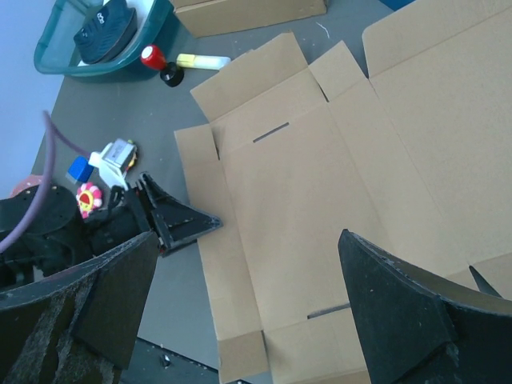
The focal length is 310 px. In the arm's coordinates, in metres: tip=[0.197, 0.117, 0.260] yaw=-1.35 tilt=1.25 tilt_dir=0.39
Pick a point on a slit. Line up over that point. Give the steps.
Slit: at (283, 126)
Where the gripper would land: (347, 277)
Error right in the image ≈ -0.070 m
Error up in the image ≈ 0.217 m
Image right, in the arm's axes = (cos(yaw), sin(yaw)) = (cos(-1.35), sin(-1.35)) = (0.219, -0.976)
Image up, in the arm's axes = (-sin(yaw), cos(yaw)) = (0.976, 0.219)
Move = error right × image right + error up × image up = -0.070 × (0.219, -0.976) + 0.217 × (0.976, 0.219) = (0.196, 0.116) m
Target = tip + move = (0.197, 0.117) + (0.196, 0.116) = (0.393, 0.233) m
Length of the move = √(0.196² + 0.116²) = 0.228 m
Lined up before the move (within 0.02 m)? 0.228 ≥ 0.02, so no
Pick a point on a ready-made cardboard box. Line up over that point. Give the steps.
Ready-made cardboard box: at (308, 152)
Where the gripper would land: (347, 277)
Error right in the image ≈ -0.036 m
Error up in the image ≈ 0.167 m
Image right, in the arm's axes = (cos(yaw), sin(yaw)) = (cos(-1.35), sin(-1.35)) = (0.219, -0.976)
Image up, in the arm's axes = (-sin(yaw), cos(yaw)) = (0.976, 0.219)
Move = error right × image right + error up × image up = -0.036 × (0.219, -0.976) + 0.167 × (0.976, 0.219) = (0.155, 0.072) m
Target = tip + move = (0.197, 0.117) + (0.155, 0.072) = (0.352, 0.189) m
Length of the move = √(0.155² + 0.072²) = 0.171 m
Lined up before the move (within 0.02 m)? 0.171 ≥ 0.02, so no
